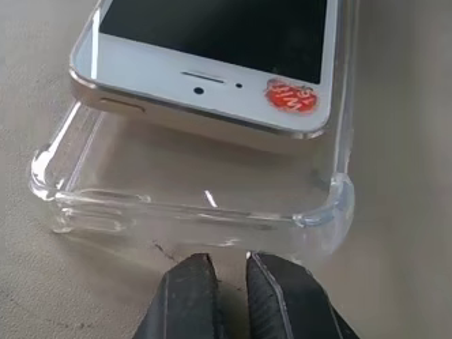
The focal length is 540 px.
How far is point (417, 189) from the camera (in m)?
0.119
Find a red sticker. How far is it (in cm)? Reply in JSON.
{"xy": [293, 98], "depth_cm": 10.9}
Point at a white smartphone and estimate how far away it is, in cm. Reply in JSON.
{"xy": [208, 37], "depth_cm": 11.7}
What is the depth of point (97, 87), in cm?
10.6
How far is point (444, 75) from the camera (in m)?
0.139
